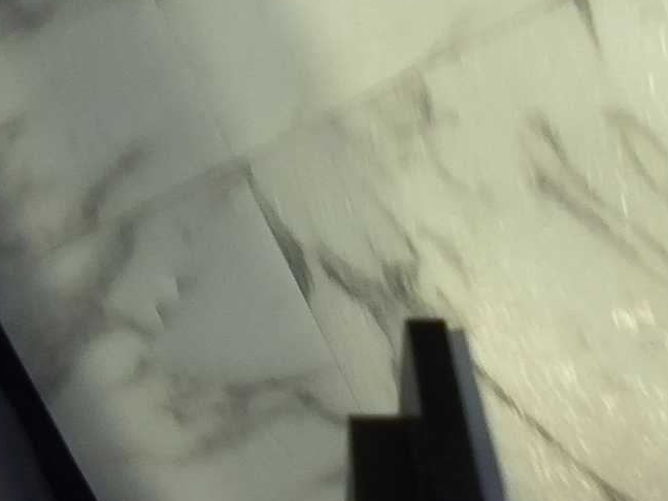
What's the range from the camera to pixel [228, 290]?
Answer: 0.573 m
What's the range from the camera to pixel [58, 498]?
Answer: 0.606 m
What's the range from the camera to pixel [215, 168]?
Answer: 0.566 m
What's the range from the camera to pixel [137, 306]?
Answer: 0.581 m
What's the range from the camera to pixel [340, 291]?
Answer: 0.564 m
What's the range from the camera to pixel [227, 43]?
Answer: 0.556 m
